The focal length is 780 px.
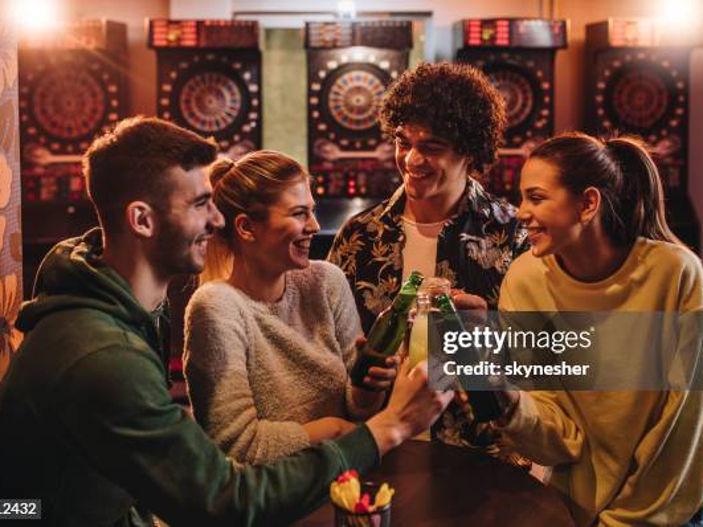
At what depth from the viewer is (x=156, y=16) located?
5.69m

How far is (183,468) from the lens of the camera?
49.3 inches

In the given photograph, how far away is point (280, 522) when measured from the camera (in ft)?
4.31

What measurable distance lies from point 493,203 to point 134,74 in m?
4.09

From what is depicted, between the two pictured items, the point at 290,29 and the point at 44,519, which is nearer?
the point at 44,519

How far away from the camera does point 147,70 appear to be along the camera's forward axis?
5702 millimetres

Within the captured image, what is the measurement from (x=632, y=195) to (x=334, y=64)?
11.3 feet

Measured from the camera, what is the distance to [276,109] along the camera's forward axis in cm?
563

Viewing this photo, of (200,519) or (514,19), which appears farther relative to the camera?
(514,19)

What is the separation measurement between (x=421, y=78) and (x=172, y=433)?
57.6 inches

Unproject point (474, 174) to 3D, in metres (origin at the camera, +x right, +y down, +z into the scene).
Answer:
(0.41, -0.30, 2.60)

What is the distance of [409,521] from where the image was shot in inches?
60.2

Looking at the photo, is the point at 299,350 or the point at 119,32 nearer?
the point at 299,350

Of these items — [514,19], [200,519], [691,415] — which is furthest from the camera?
[514,19]

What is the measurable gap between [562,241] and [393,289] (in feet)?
1.78

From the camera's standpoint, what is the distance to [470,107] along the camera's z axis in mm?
2327

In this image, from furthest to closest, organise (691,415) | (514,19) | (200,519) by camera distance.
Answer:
(514,19) > (691,415) > (200,519)

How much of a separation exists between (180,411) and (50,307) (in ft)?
0.94

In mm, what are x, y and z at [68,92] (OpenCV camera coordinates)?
(-1841, -1114, 5063)

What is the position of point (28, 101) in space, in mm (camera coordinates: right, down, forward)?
(-2082, -1045, 5021)

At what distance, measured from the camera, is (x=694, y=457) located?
1.77 metres

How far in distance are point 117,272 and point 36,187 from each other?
3.98 m

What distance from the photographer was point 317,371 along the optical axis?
182cm
